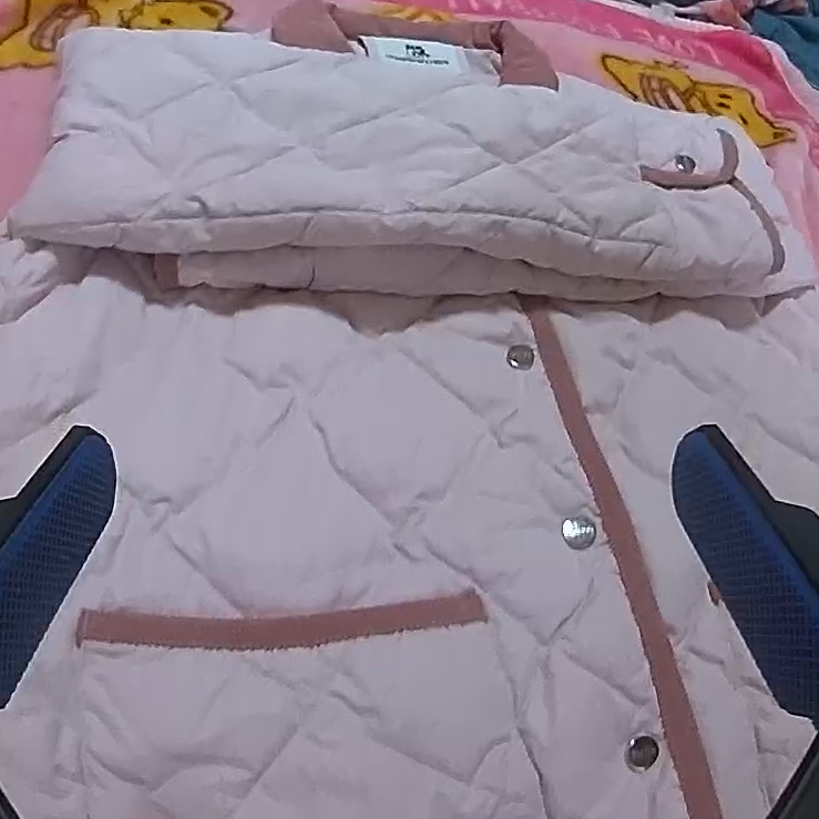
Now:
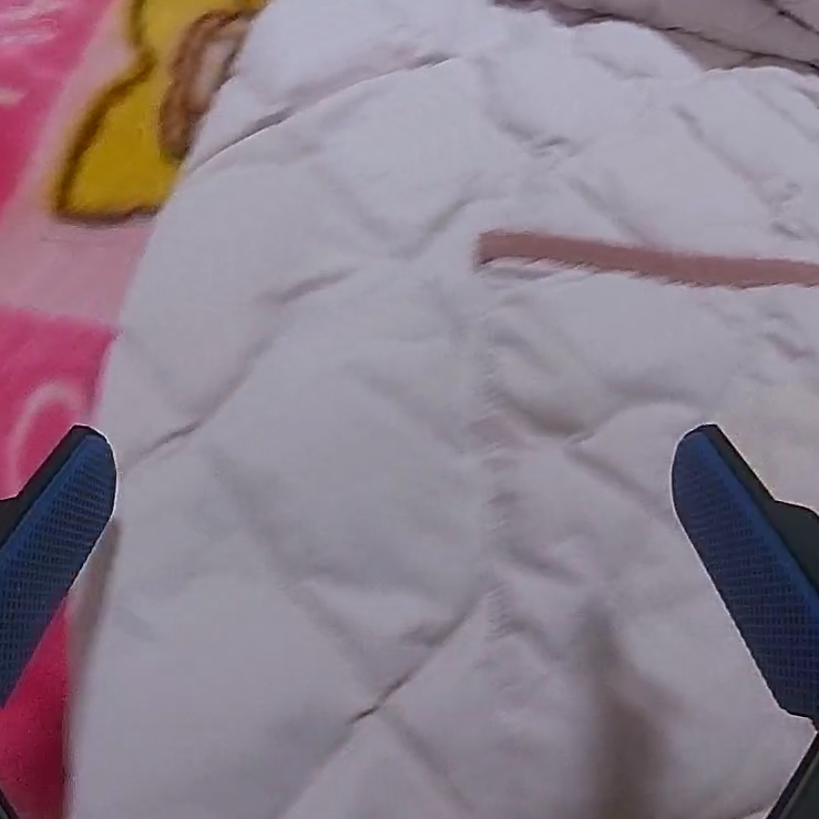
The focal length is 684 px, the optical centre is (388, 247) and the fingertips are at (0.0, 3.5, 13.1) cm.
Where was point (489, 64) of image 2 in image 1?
[118, 404]
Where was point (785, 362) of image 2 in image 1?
[351, 719]
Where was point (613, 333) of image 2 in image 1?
[172, 709]
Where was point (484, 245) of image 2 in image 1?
[80, 625]
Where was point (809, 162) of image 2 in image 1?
[467, 445]
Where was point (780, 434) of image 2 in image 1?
[328, 791]
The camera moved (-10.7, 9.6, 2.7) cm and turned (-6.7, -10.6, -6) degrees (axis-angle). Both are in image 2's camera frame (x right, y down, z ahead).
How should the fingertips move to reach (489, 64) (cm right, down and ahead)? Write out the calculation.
Match in image 1: (118, 404)
Lens distortion: too large to triangulate
Estimated depth ≈ 25.8 cm
Right of the camera ≈ 3.9 cm
Down from the camera ≈ -7.1 cm
From the fingertips = (right, down, depth) - fingertips = (3.9, -7.1, 25.8) - (0.0, 3.5, 13.1) = (3.9, -10.6, 12.7) cm
Would closing now pinch that exact spot? no
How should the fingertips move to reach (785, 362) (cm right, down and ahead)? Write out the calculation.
Match in image 1: (351, 719)
Lens distortion: too large to triangulate
Estimated depth ≈ 17.2 cm
Right of the camera ≈ 11.5 cm
Down from the camera ≈ 3.3 cm
From the fingertips = (right, down, depth) - fingertips = (11.5, 3.3, 17.2) - (0.0, 3.5, 13.1) = (11.5, -0.2, 4.1) cm
Would closing now pinch that exact spot? no
